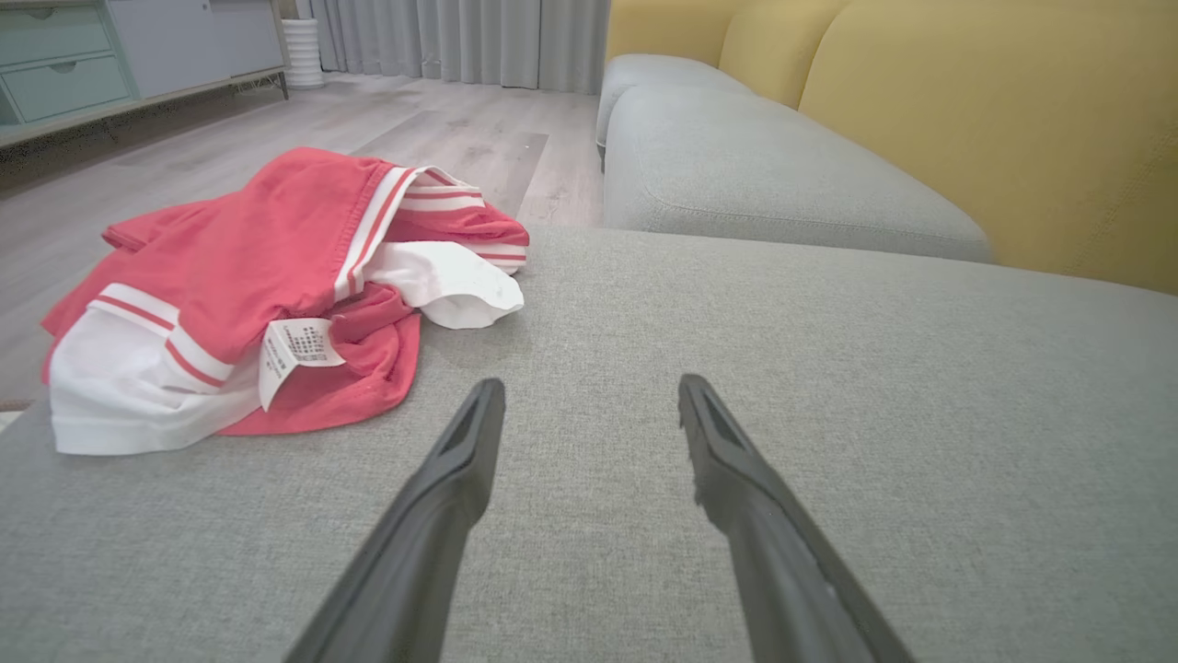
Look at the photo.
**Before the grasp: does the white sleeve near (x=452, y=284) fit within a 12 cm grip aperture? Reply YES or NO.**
YES.

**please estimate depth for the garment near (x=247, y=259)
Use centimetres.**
It's 22.4 cm away.

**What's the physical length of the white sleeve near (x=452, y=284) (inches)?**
Approximately 3.1 in.

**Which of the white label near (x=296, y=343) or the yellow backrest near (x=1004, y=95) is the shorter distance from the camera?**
The white label is the nearer one.

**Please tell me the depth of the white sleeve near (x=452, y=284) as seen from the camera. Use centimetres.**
About 24.5 cm from the camera.

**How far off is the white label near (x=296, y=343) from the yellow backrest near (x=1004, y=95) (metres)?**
~1.053 m

